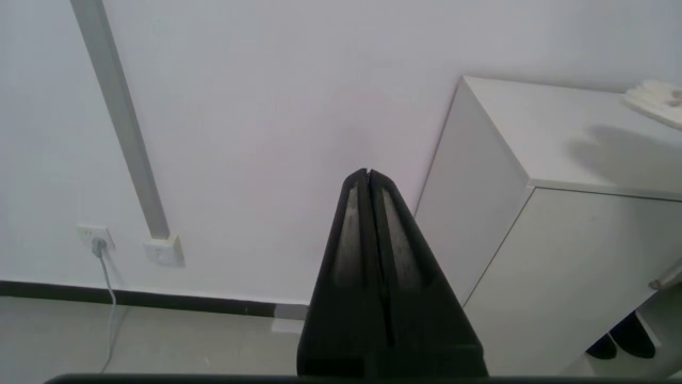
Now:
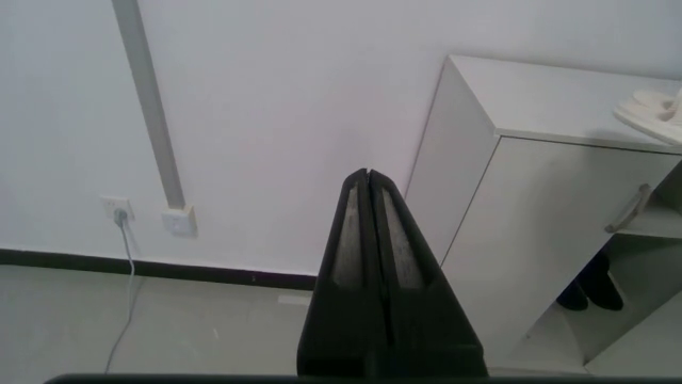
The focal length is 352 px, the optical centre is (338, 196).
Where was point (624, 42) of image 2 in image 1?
[663, 60]
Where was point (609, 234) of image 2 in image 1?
[653, 290]
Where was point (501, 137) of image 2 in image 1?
[535, 188]
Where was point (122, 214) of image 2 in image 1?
[100, 244]
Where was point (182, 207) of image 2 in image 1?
[166, 237]
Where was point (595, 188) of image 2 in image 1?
[643, 242]
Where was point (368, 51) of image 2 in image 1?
[370, 71]
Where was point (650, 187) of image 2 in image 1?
out of view
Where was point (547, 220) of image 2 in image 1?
[582, 275]
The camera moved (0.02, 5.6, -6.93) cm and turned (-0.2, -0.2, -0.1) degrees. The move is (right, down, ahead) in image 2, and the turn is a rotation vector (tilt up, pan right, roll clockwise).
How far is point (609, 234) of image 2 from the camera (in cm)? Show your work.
Match in image 1: (653, 290)
Lens distortion: small
With the camera's turn undone = (653, 290) rotated by (0.2, 0.2, 0.1) degrees = (655, 290)
Shift in y = 290 - 234 = 56 px
Pixels from centre = 290 - 196 = 94 px
Depth = (focal length * move down - pixels from centre * move ahead) / shift = (352 * 5.6 - 94 * (-6.93)) / 56 = (1971.2 - (-651.42)) / 56 = 2622.62 / 56 = 46.8 cm
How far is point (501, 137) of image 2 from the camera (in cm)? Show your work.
Match in image 1: (535, 188)
Lens distortion: small
With the camera's turn undone = (535, 188) rotated by (0.2, 0.2, 0.1) degrees = (537, 187)
Shift in y = 187 - 137 = 50 px
Pixels from centre = 187 - 196 = -9 px
Depth = (focal length * move down - pixels from centre * move ahead) / shift = (352 * 5.6 - (-9) * (-6.93)) / 50 = (1971.2 - 62.37) / 50 = 1908.83 / 50 = 38.2 cm
